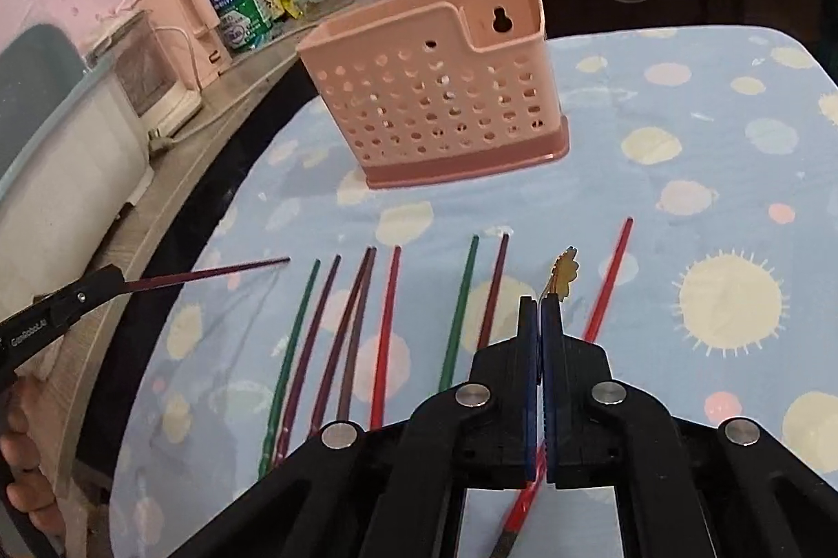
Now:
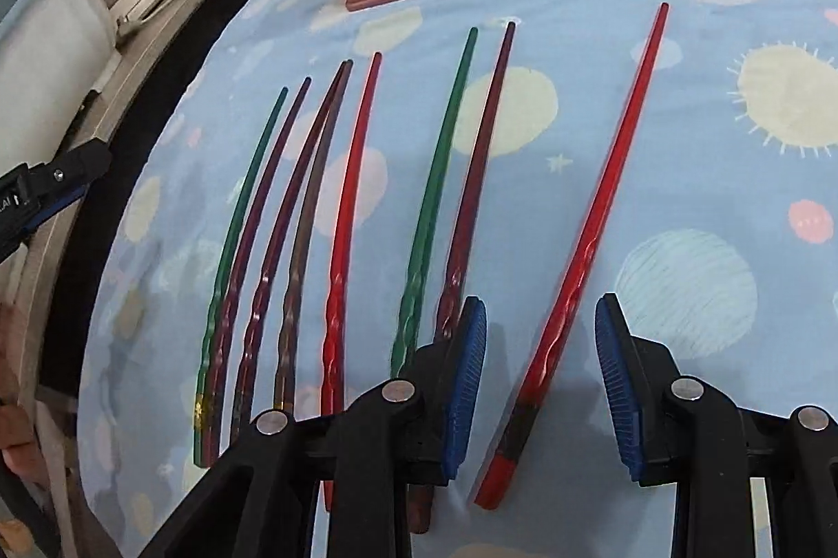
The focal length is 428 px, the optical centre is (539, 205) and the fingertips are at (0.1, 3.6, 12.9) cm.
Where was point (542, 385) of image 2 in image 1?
[520, 521]
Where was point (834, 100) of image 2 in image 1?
[759, 302]
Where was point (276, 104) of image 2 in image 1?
[311, 274]
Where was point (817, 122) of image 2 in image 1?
[741, 325]
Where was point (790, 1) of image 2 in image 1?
[738, 202]
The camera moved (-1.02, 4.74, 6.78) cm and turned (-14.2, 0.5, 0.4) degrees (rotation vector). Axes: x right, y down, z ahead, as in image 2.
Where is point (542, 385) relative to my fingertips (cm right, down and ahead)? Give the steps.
Same point in image 1: (520, 521)
Lens distortion: too large to triangulate
Depth by eye: about 13.1 cm
Right of the camera: about 0.1 cm
Down from the camera: about 5.9 cm
From the fingertips = (right, down, depth) - fingertips = (0.1, 5.9, 13.1) - (0.1, 3.6, 12.9) = (0.0, 2.3, 0.2) cm
Between the fingers? no
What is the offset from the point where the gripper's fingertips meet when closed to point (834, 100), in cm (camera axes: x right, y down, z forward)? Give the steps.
Same point in image 1: (759, 302)
Lens distortion: too large to triangulate
Depth by eye: about 15.8 cm
Right of the camera: about 13.5 cm
Down from the camera: about -4.8 cm
From the fingertips = (right, down, depth) - fingertips = (13.5, -4.8, 15.8) - (0.1, 3.6, 12.9) = (13.4, -8.4, 2.9) cm
Between the fingers? no
